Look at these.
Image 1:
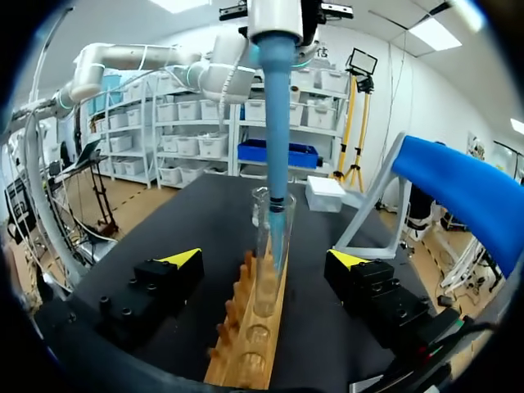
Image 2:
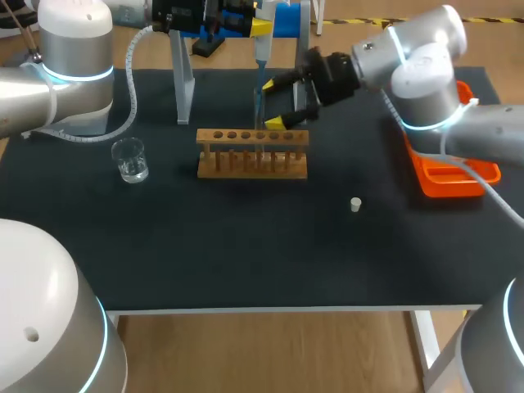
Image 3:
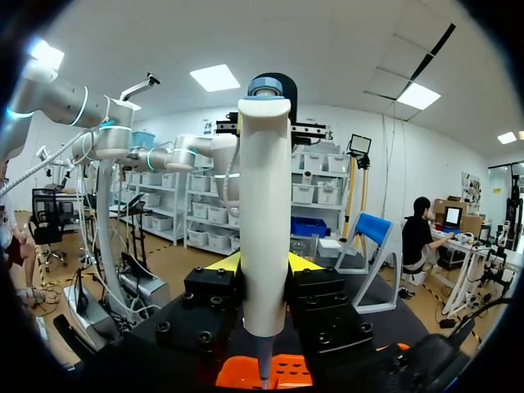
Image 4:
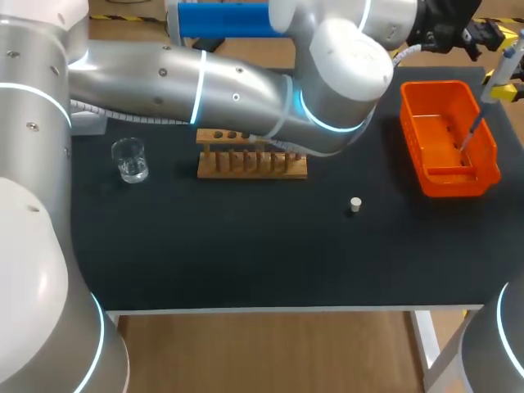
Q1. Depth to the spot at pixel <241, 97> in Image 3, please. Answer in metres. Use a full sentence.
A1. The camera is separated from the spot at pixel <241, 97> in Image 3 by 2.663 meters.

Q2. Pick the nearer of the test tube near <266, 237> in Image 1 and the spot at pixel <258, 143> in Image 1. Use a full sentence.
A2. Comparing how far the test tube near <266, 237> in Image 1 and the spot at pixel <258, 143> in Image 1 are from the camera, the nearer is the test tube near <266, 237> in Image 1.

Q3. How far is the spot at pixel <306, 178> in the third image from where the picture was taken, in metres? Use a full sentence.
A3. The picture puts the spot at pixel <306, 178> in the third image at a depth of 2.021 meters.

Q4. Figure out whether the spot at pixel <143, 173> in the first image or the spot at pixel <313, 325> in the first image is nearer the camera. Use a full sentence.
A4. Between the spot at pixel <313, 325> in the first image and the spot at pixel <143, 173> in the first image, the one that comes first in depth is the spot at pixel <313, 325> in the first image.

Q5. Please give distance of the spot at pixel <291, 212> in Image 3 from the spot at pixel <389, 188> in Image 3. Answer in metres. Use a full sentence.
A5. The spot at pixel <291, 212> in Image 3 and the spot at pixel <389, 188> in Image 3 are 1.763 meters apart.

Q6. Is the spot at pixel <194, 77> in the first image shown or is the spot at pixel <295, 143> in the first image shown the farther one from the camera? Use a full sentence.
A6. Of the pair the spot at pixel <194, 77> in the first image shown and the spot at pixel <295, 143> in the first image shown, the one farther out is the spot at pixel <295, 143> in the first image shown.

